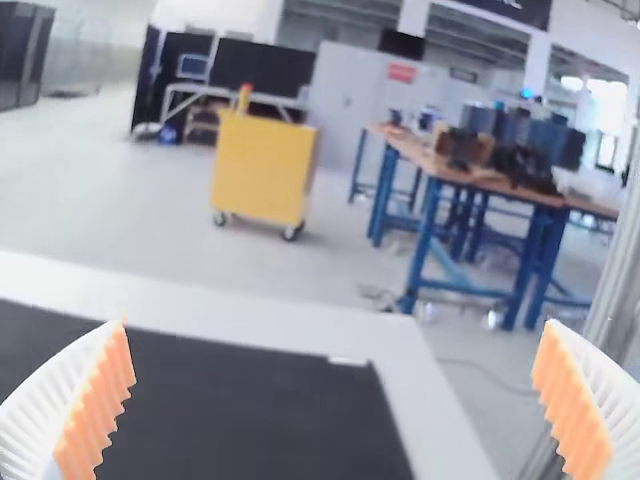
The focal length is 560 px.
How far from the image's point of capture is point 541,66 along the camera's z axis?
21.194 ft

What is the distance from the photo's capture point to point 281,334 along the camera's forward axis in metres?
0.983

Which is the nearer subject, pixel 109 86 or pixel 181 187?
pixel 181 187

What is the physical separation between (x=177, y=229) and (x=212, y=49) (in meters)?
4.034

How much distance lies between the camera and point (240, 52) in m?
6.953

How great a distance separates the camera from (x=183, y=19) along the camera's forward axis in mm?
6989

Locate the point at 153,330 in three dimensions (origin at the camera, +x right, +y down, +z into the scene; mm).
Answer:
(-292, 132, 879)

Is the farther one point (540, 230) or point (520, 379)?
point (540, 230)

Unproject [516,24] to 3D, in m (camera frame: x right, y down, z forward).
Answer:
(2.559, -3.085, 6.462)

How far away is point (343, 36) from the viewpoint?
699.9 centimetres

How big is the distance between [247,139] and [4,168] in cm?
265.5

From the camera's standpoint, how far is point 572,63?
20.878 ft

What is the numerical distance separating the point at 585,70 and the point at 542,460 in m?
6.844

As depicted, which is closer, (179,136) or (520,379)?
(520,379)

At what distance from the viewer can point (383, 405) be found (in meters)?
0.804

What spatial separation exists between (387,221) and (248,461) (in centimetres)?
411.4

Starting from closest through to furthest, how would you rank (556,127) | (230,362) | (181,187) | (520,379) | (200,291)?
1. (230,362)
2. (200,291)
3. (520,379)
4. (556,127)
5. (181,187)

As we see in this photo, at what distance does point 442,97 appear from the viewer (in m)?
6.944

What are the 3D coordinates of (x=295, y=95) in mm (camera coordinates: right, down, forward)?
(-427, -2094, 7129)

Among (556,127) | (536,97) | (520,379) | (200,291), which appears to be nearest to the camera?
(200,291)

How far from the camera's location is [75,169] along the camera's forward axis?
493.0 cm

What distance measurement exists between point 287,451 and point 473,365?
2.197m

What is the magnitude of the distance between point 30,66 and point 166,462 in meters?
7.347
